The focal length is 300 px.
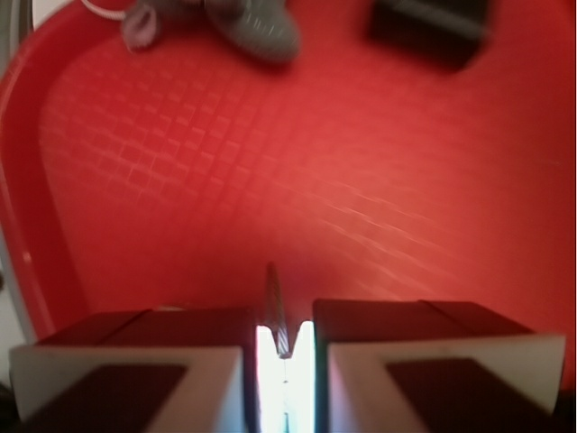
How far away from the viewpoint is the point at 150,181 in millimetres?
126

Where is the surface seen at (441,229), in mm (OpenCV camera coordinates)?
(67, 3, 118)

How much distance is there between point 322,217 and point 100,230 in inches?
3.77

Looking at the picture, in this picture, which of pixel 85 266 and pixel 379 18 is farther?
pixel 85 266

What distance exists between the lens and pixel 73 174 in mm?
129

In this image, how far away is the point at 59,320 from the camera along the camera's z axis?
117 mm

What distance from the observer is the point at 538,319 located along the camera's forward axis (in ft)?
0.374

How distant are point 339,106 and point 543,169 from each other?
0.090 meters

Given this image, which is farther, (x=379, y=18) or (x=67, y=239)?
(x=67, y=239)

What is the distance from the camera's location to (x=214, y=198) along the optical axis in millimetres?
124

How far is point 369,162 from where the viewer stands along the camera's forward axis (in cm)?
12.0

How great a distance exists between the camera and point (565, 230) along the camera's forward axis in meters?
0.114

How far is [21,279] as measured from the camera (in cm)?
11.7

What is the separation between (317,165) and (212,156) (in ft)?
0.144

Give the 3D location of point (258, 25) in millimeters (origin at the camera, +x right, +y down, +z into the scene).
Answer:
(-6, -69, 102)

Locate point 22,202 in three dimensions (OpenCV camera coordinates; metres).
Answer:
(-0.110, -0.008, 0.121)

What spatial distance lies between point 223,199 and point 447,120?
0.098 m

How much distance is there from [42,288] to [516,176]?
0.661ft

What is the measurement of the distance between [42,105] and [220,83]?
0.087 meters

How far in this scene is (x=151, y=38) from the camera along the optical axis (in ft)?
0.397
